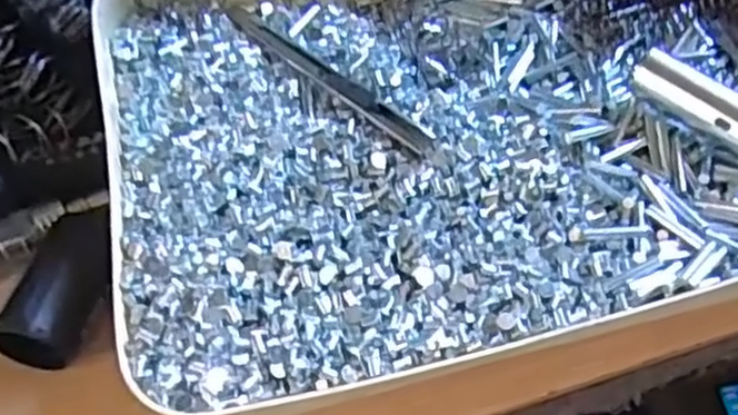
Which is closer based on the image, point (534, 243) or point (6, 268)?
point (534, 243)

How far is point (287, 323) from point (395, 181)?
0.08 m

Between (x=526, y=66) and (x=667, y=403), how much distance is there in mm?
414

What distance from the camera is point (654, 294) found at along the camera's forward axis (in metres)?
0.31

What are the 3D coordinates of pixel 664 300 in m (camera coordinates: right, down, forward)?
(0.120, 0.038, 0.314)

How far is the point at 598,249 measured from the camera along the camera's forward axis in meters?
0.32

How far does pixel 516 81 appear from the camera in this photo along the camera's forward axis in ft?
1.29

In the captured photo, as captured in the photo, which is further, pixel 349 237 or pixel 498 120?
pixel 498 120

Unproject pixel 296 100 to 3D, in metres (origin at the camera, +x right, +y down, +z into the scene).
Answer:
(-0.033, -0.049, 0.370)

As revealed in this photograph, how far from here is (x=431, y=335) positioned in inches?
11.87

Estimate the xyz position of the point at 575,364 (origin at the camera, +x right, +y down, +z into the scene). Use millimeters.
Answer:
(89, 68, 335)

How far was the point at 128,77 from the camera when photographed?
1.241 feet

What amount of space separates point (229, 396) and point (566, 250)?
0.14m

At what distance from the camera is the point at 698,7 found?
1.341 ft

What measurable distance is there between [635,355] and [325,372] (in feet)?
0.47

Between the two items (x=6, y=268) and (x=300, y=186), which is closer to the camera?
(x=300, y=186)

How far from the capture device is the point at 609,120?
0.36 meters

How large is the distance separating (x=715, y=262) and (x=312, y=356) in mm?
171

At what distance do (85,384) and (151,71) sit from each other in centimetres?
14.3

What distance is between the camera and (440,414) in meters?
0.32

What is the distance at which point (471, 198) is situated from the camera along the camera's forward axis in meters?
0.34
